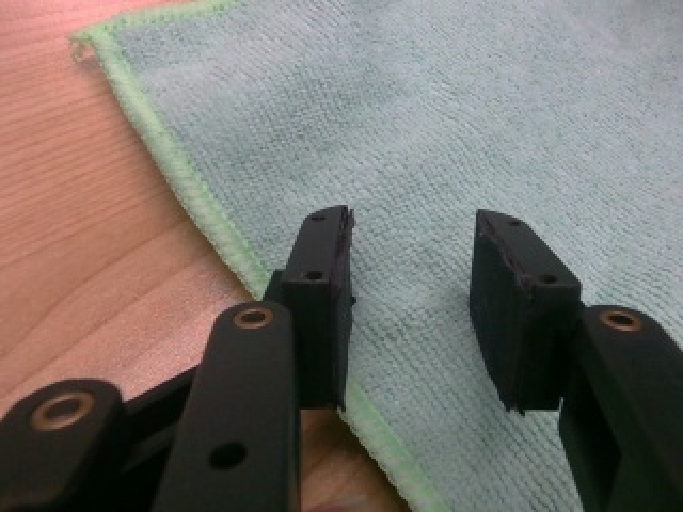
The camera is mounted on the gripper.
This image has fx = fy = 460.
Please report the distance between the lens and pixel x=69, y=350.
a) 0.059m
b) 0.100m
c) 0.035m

b

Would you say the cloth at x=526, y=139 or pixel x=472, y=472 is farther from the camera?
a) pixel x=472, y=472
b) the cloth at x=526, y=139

b

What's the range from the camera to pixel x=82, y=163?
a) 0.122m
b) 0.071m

a

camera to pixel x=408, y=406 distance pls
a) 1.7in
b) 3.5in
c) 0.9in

b

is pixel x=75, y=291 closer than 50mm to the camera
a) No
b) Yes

a

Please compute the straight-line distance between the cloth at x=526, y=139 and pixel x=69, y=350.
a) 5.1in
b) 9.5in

a

